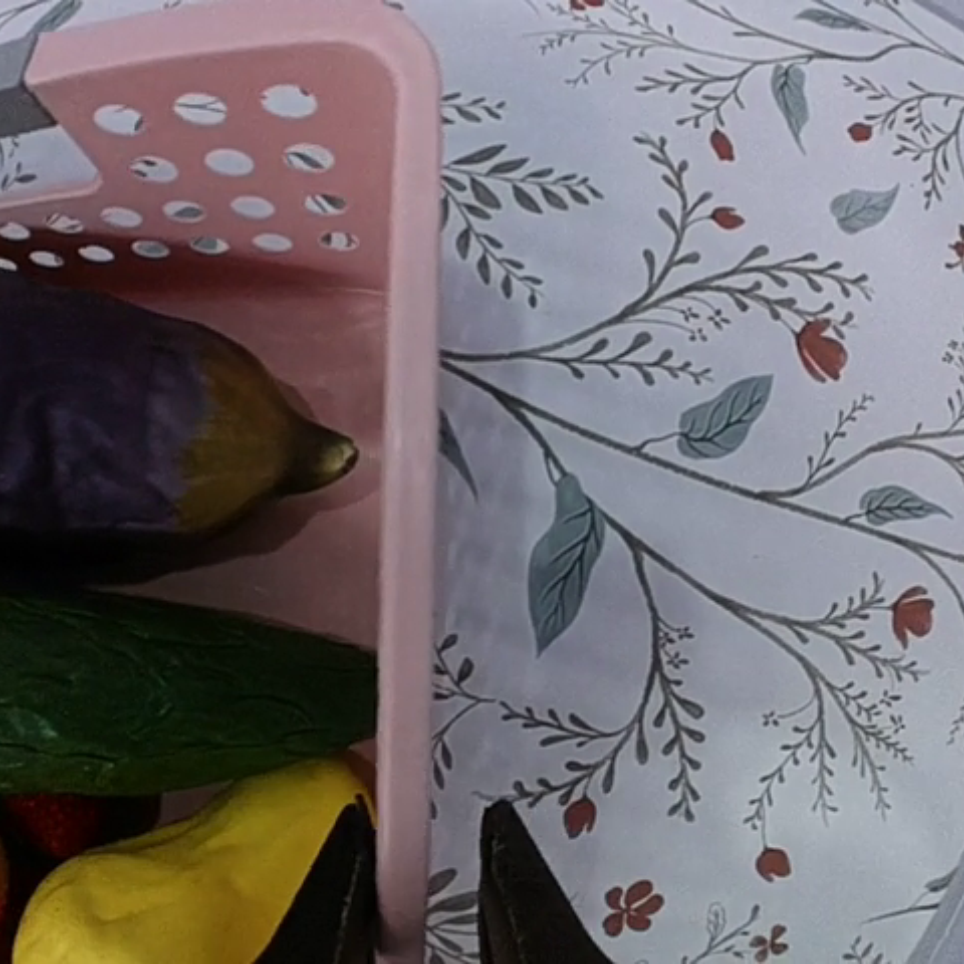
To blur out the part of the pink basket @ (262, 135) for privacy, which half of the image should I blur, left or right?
left
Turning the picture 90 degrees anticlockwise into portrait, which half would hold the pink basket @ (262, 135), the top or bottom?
bottom
